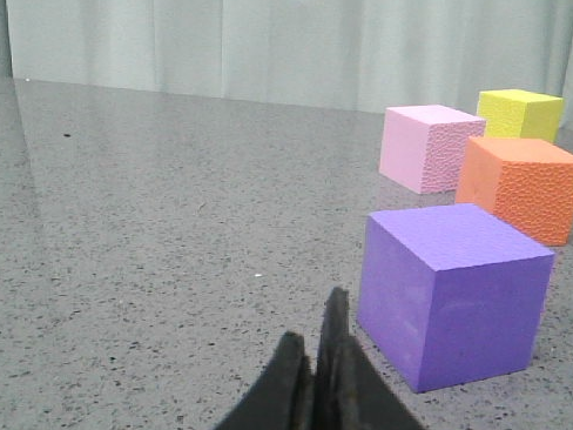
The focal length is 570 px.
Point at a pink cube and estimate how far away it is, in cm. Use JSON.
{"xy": [424, 139], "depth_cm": 46.2}
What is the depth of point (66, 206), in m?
0.403
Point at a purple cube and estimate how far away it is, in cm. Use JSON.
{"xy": [456, 282], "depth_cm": 22.7}
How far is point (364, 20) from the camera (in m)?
0.728
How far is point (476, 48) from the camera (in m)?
0.729
